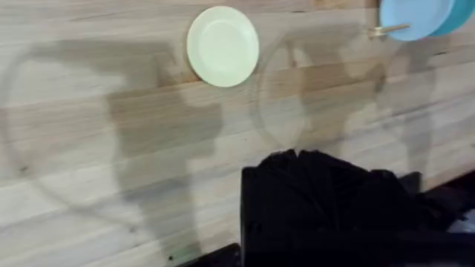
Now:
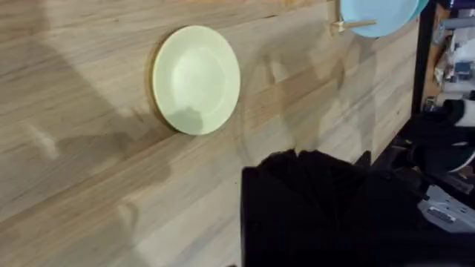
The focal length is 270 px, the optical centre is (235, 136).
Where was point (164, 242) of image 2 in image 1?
[176, 159]
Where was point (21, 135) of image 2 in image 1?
[104, 51]
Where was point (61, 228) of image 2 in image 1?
[112, 115]
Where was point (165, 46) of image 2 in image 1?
[200, 17]
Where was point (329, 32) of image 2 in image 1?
[366, 35]
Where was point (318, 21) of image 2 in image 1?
[352, 23]
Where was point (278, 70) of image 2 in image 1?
[301, 56]
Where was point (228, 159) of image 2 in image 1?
[241, 117]
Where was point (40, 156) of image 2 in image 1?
[110, 66]
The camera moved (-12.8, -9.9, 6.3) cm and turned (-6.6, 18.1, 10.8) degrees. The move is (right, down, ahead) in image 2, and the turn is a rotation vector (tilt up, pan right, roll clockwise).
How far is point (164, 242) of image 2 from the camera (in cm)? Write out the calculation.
In image 1: (176, 159)
Lens distortion: small
With the camera's turn undone = (176, 159) rotated by (6.6, -18.1, -10.8) degrees = (81, 149)
Disparity in y = 149 - 242 = -93 px
Pixels from centre = 149 - 136 = 13 px
Depth = (focal length * move down - pixels from centre * move ahead) / disparity = (270 * (-9.9) - 13 * 6.3) / (-93) = (-2673 - 81.9) / (-93) = -2754.9 / (-93) = 29.6 cm
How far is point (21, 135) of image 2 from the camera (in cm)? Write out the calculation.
In image 1: (104, 51)
Lens distortion: small
With the camera's turn undone = (104, 51) rotated by (6.6, -18.1, -10.8) degrees = (-60, 32)
Disparity in y = 32 - 135 = -103 px
Pixels from centre = 32 - 136 = -104 px
Depth = (focal length * move down - pixels from centre * move ahead) / disparity = (270 * (-9.9) - (-104) * 6.3) / (-103) = (-2673 - (-655.2)) / (-103) = -2017.8 / (-103) = 19.6 cm
